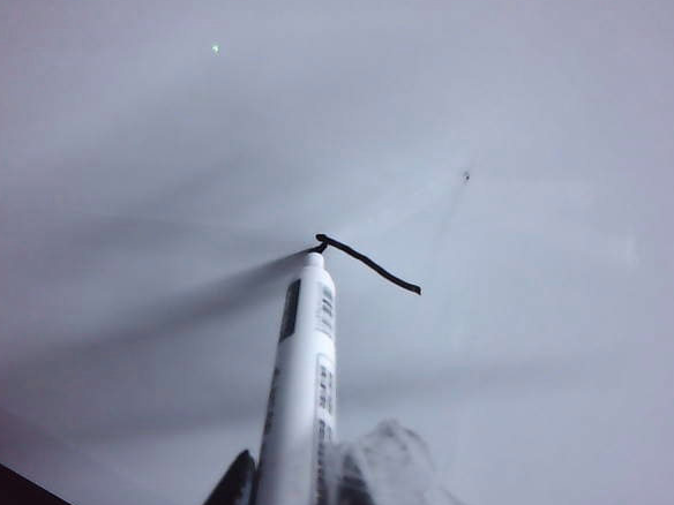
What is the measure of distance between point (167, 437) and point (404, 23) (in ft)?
0.810

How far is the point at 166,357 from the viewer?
253 millimetres

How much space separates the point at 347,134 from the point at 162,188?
8.1 cm

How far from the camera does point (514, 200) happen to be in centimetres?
15.1

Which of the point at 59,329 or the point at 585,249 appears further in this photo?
the point at 59,329

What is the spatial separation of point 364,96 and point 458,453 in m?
0.145

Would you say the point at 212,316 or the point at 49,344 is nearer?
the point at 212,316

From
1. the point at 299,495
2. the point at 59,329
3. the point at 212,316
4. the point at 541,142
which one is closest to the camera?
the point at 299,495

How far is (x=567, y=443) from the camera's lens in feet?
0.614

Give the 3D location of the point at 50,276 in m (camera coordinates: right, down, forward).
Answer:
(-0.137, 0.011, 0.255)

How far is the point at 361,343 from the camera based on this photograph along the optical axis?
0.658 feet

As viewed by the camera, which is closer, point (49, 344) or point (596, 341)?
point (596, 341)

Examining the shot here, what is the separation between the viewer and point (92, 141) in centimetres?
20.3

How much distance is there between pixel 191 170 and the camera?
0.191 meters

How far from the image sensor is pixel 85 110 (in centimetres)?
19.7

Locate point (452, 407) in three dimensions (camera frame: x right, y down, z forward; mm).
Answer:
(44, 59, 199)

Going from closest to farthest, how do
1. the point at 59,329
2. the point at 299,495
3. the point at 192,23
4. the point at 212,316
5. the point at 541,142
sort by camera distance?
the point at 299,495
the point at 541,142
the point at 192,23
the point at 212,316
the point at 59,329

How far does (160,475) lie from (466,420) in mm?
204

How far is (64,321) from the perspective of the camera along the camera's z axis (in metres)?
0.270

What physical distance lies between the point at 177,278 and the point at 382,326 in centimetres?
9.1

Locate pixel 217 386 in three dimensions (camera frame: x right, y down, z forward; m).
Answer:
(-0.056, 0.064, 0.249)

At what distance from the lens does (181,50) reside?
0.170 m

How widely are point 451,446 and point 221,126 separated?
0.151 m
